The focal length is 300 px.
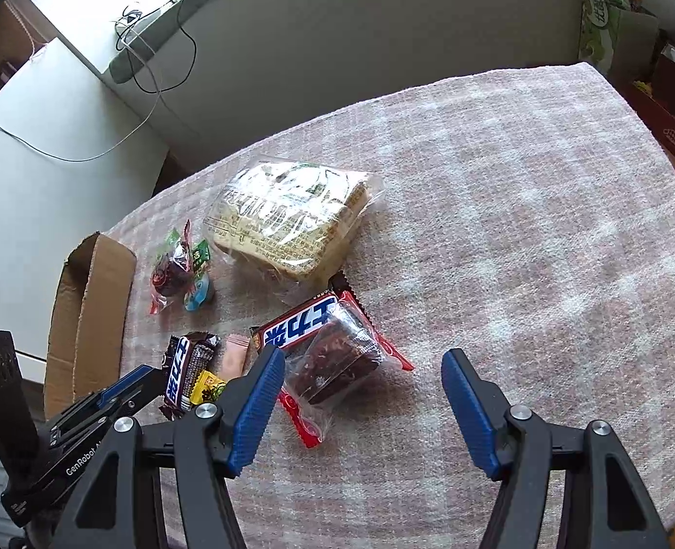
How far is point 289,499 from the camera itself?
0.15 m

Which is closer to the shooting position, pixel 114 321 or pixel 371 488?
pixel 371 488

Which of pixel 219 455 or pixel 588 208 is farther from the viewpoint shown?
pixel 588 208

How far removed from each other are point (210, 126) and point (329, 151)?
572 millimetres

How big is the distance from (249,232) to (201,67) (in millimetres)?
583

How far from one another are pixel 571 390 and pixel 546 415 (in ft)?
0.06

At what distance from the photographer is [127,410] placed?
0.15m

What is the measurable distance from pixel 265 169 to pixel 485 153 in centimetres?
16.4

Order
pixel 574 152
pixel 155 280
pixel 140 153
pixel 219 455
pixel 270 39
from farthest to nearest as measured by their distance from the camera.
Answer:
pixel 140 153 → pixel 270 39 → pixel 155 280 → pixel 574 152 → pixel 219 455

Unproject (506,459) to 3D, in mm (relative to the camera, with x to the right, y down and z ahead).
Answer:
(42, 48, 57)

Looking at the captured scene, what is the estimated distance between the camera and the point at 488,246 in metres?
0.17

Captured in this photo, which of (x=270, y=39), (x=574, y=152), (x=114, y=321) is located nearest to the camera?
(x=574, y=152)

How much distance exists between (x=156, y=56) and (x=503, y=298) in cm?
76.1

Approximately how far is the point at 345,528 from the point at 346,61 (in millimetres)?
724

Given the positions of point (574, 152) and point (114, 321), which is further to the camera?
point (114, 321)

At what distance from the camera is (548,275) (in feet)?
0.47

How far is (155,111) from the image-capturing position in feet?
1.87

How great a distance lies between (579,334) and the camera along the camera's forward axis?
0.12 meters

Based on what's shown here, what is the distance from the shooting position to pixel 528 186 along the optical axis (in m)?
0.17

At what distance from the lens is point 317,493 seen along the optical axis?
0.487ft

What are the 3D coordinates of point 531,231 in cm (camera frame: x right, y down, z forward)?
(11.9, -2.7, 15.6)

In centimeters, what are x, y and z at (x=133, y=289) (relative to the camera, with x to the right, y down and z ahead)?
(-24.3, 1.7, 29.7)

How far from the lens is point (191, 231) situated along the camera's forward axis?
0.932ft
